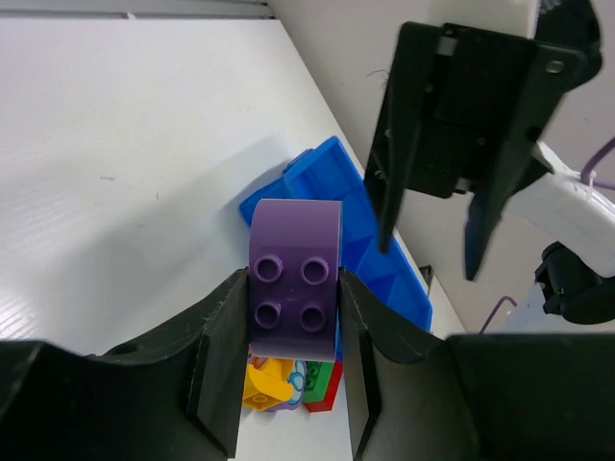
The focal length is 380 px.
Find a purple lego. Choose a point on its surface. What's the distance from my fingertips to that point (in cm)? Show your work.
Where the fingertips would meet: at (293, 277), depth ≈ 14.9 cm
Purple lego: at (293, 232), depth ≈ 13.2 cm
Ahead = object depth − fingertip depth = 13.2 − 14.9 = -1.7 cm
Right of the fingertips ≈ 0.1 cm
Down from the fingertips ≈ -1.8 cm
Straight-line distance = √(ahead² + right² + down²) = √((-1.7)² + 0.1² + (-1.8)²) = 2.5 cm
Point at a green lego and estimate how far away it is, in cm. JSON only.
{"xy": [319, 370], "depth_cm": 44.2}
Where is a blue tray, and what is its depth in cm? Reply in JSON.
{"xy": [323, 173], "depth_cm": 60.3}
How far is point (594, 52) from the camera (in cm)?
25.0
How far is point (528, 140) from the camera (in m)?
0.195
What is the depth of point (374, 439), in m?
0.074
